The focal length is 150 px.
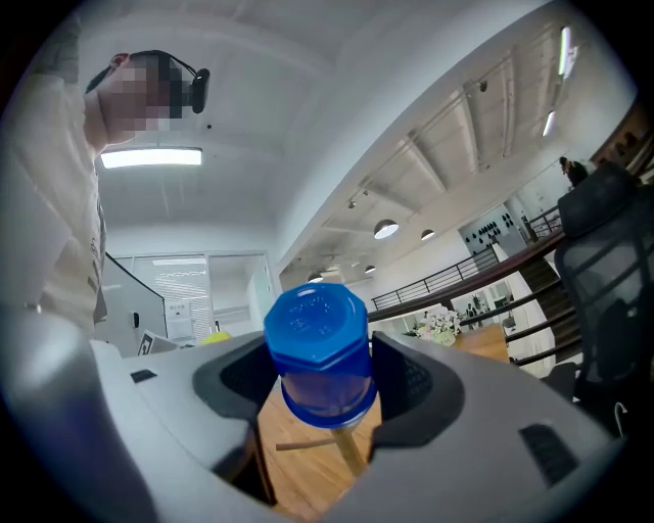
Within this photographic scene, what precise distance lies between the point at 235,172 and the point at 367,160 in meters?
2.363

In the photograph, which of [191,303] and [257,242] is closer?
[191,303]

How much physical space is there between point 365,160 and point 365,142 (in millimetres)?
166

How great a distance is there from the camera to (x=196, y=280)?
189.7 centimetres

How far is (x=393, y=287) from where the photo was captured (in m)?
7.297

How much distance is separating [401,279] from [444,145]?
225.33 inches

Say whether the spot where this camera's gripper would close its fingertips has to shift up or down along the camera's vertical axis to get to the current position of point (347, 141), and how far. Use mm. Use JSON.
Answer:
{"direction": "up", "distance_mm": 1219}

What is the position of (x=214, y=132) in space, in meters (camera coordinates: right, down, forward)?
(-1.640, -1.830, 1.556)

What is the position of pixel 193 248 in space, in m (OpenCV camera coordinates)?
(-2.177, -0.152, 2.055)

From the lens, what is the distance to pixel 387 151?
3.947 feet

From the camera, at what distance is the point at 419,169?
12.332 ft

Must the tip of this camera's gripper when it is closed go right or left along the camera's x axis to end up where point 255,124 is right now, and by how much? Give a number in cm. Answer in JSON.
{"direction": "left", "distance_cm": 104.2}

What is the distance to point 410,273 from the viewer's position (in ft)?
21.937

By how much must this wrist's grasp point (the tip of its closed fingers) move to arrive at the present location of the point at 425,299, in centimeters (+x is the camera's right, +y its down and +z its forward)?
(65.8, 22.3, 79.3)

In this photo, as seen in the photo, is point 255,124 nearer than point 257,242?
Yes

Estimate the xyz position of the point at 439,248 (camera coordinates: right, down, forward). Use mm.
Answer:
(4844, -400, 5757)

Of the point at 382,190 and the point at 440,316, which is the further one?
the point at 382,190

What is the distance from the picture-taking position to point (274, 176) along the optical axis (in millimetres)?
2695

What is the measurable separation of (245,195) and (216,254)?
1.446m

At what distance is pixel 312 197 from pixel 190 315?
231.5cm

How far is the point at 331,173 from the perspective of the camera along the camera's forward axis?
154.0 centimetres

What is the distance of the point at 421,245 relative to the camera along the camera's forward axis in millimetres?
6300

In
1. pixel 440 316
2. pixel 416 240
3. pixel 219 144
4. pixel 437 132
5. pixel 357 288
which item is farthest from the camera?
pixel 357 288

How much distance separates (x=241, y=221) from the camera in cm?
274.7

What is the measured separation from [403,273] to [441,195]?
3898 millimetres

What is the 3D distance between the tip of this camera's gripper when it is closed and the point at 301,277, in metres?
6.615

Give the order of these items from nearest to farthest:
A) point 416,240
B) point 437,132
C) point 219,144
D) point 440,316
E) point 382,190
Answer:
point 440,316 → point 219,144 → point 437,132 → point 382,190 → point 416,240
